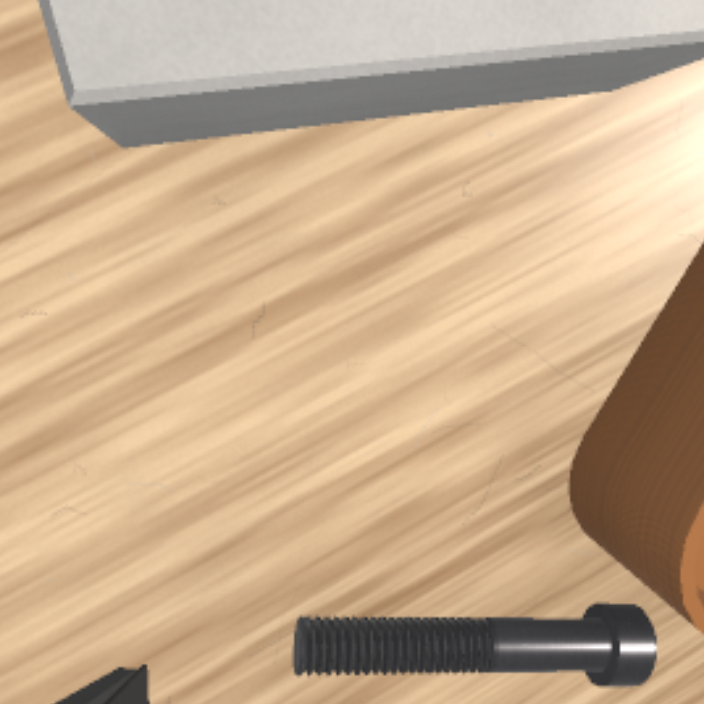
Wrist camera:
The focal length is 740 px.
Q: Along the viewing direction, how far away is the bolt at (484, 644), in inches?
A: 6 inches
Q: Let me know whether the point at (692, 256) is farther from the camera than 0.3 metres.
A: no
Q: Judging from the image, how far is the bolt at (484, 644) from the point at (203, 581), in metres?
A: 0.06 metres
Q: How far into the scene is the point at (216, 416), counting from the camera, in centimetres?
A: 15 centimetres
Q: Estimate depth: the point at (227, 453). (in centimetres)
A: 15 centimetres
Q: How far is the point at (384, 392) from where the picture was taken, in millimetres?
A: 150 millimetres
